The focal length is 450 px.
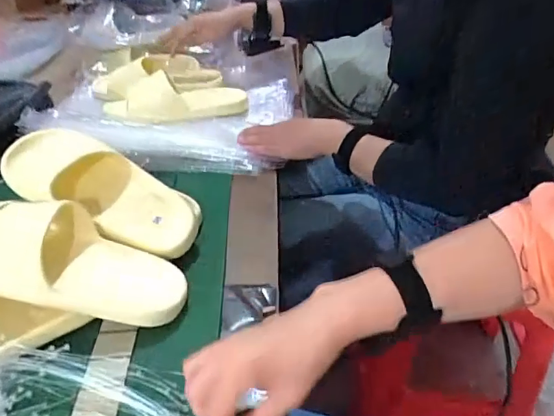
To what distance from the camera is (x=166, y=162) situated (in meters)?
0.69

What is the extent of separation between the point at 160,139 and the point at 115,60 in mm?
410

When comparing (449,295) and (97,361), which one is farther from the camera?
(97,361)

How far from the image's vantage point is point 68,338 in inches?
17.53

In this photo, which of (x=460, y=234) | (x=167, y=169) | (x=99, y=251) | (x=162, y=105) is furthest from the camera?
(x=162, y=105)

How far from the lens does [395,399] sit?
997mm

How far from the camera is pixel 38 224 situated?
47.6 cm

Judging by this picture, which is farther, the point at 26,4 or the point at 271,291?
the point at 26,4

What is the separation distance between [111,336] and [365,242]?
0.40 metres

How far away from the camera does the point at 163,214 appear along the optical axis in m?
0.54

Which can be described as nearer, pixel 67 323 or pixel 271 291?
pixel 67 323

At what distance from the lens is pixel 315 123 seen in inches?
27.51

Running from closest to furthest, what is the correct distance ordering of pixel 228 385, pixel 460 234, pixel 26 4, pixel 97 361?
pixel 228 385, pixel 460 234, pixel 97 361, pixel 26 4

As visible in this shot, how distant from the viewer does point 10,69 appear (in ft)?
3.75

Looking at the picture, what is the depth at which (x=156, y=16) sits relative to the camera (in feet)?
3.14

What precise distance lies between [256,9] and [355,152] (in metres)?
0.40

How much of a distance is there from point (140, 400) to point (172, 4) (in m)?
0.80

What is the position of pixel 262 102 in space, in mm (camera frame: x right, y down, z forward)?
(-27, -193, 826)

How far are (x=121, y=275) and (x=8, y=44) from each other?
3.768ft

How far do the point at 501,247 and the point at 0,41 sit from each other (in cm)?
141.7

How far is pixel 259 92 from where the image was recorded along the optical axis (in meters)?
0.84

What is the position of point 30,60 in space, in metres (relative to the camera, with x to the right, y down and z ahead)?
(-0.613, -0.367, 1.135)

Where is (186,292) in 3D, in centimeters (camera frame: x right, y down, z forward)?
(-9.6, 9.0, 48.1)
